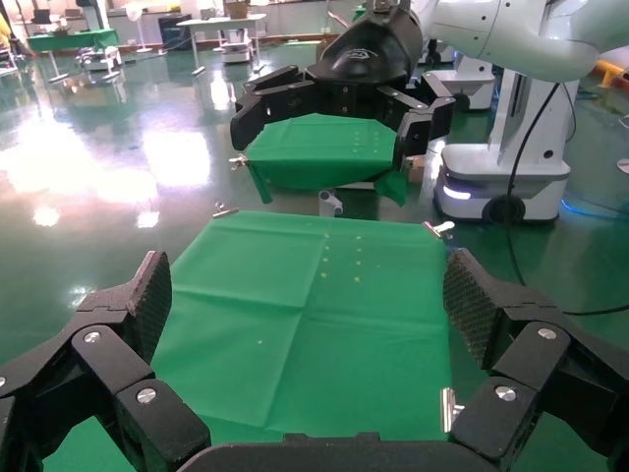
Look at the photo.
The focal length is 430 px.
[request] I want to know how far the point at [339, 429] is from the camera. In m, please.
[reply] ~0.577 metres.
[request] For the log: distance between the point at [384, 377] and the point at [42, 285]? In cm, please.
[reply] ~175.8 centimetres.
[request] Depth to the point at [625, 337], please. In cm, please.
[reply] ~150.1 centimetres.
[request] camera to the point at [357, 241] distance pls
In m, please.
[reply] ~0.956 metres.
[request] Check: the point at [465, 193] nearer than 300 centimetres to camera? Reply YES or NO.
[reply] YES.
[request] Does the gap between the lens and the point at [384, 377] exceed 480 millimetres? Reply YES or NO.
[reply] YES.
